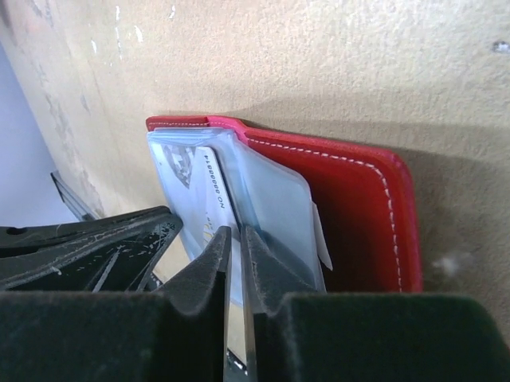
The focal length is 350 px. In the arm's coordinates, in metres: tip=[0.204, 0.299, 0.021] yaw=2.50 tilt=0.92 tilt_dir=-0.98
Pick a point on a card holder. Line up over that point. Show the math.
Card holder: at (355, 174)
Spot straight below the gripper: (257, 220)
Error right in the picture ≈ 0.047 m
Error up in the picture ≈ 0.050 m
Picture right, in the arm's axes = (cos(yaw), sin(yaw)) = (cos(2.50), sin(2.50)) = (-0.801, 0.598)
Picture up, in the arm's axes = (-sin(yaw), cos(yaw)) = (-0.598, -0.801)
Move = error right × picture right + error up × picture up = 0.047 × (-0.801, 0.598) + 0.050 × (-0.598, -0.801) = (-0.068, -0.012) m
Target = tip + move = (0.204, 0.299) + (-0.068, -0.012) = (0.136, 0.287) m
Distance to move = √((-0.068)² + (-0.012)²) = 0.069 m
Lined up before moving (within 0.02 m)? 0.069 ≥ 0.02, so no
